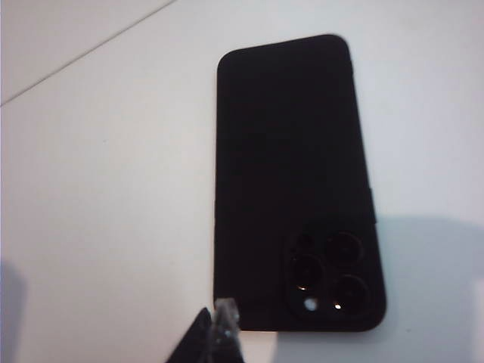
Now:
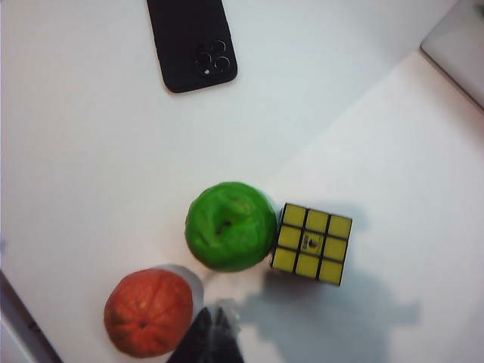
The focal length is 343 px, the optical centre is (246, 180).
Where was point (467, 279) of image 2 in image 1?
out of view
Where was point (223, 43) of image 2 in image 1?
[357, 241]
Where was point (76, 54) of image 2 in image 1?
[85, 206]
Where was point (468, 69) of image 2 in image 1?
out of view
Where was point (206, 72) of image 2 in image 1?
[311, 305]
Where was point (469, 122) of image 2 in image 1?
out of view
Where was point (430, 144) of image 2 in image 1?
out of view
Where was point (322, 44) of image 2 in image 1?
out of view
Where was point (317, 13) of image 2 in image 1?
out of view
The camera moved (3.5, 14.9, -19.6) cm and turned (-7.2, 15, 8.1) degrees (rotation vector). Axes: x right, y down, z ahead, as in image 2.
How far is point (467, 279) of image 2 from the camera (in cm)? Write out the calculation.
Same point in image 1: out of view, so can't triangulate
Depth ≈ 32.6 cm
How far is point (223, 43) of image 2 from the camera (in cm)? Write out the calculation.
Same point in image 1: (357, 241)
Lens distortion: small
With the camera's turn undone = (357, 241) rotated by (7.2, -15, -8.1) degrees = (267, 186)
Disparity in y = 186 − 43 = 143 px
Pixels from centre = 186 − 180 = 6 px
Depth = (focal length × move down − pixels from centre × move ahead) / disparity = (343 × 14.9 − 6 × (-19.6)) / 143 = (5110.7 − (-117.6)) / 143 = 5228.3 / 143 = 36.6 cm
